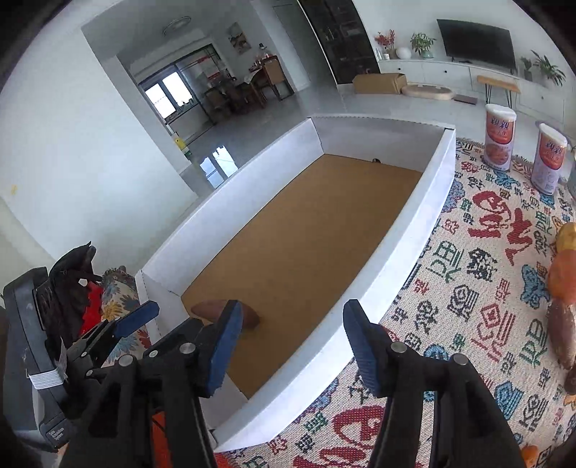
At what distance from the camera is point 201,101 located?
13.406ft

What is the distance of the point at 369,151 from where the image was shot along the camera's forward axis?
387 mm

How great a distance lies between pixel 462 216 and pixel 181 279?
46.8 centimetres

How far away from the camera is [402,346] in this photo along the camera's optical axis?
71mm

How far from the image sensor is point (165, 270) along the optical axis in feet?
1.093

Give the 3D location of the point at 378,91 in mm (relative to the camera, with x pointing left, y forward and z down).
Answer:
(-1032, 1989, -1843)

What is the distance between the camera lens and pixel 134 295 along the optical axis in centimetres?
81.2

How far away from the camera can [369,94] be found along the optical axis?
2115 mm

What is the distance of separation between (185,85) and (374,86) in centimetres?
430.1

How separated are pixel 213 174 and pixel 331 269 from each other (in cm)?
222.0

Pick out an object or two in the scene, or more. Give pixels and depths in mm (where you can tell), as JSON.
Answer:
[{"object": "red fruit", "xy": [563, 274]}, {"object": "table", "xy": [478, 288], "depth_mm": 185}]

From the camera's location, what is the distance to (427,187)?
17.8 centimetres

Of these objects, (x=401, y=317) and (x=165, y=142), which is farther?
(x=165, y=142)

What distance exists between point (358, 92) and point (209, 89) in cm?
364.9

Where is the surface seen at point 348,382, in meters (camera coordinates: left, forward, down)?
(-0.059, 0.193, 0.139)

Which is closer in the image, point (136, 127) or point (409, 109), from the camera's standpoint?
point (136, 127)

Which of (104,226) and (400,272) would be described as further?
(104,226)

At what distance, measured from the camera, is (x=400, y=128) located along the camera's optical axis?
0.976 ft
